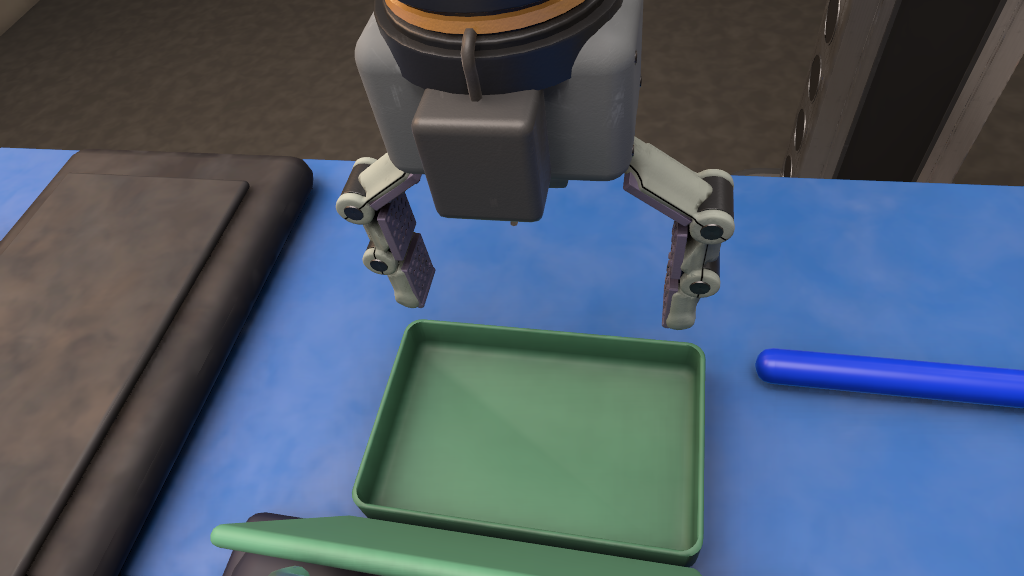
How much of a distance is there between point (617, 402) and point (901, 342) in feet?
0.571

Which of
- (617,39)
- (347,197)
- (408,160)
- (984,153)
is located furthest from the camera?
(984,153)

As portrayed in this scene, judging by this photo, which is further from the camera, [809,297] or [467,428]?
[809,297]

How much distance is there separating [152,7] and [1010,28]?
8.121ft

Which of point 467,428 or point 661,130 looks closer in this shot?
point 467,428

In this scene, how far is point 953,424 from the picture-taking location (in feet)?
1.189

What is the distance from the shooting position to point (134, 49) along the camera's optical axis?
84.02 inches

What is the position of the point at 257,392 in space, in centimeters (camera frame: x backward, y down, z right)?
(-42.8, 6.7, -16.4)

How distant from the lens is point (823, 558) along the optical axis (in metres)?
0.330

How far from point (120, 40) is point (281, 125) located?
2.794 ft

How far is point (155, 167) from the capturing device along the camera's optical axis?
526 millimetres

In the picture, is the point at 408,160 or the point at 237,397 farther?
the point at 237,397

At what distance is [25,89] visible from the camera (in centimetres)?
206.4

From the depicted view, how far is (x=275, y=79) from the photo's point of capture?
1.935 metres

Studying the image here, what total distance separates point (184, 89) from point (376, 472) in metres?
1.944

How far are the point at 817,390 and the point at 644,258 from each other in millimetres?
138

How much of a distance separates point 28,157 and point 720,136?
1.361m

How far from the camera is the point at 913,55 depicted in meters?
0.767

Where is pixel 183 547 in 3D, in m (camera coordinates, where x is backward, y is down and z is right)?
(-0.371, 0.145, -0.184)

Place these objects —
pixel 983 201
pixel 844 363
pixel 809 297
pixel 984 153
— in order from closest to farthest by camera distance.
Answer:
pixel 844 363 → pixel 809 297 → pixel 983 201 → pixel 984 153

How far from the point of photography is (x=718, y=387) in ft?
1.287

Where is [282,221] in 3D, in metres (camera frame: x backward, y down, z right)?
(-0.488, -0.049, -0.169)

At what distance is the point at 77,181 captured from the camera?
0.513 meters
